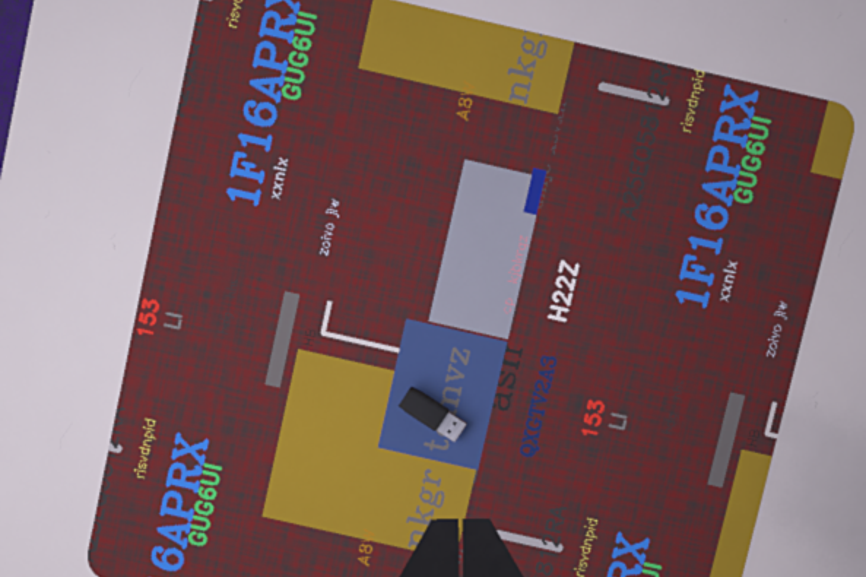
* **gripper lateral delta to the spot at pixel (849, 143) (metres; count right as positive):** 0.21
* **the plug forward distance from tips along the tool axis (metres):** 0.19
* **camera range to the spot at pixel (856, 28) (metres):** 0.34
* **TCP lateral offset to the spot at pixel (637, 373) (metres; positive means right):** 0.10
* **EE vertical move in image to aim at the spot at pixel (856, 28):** up
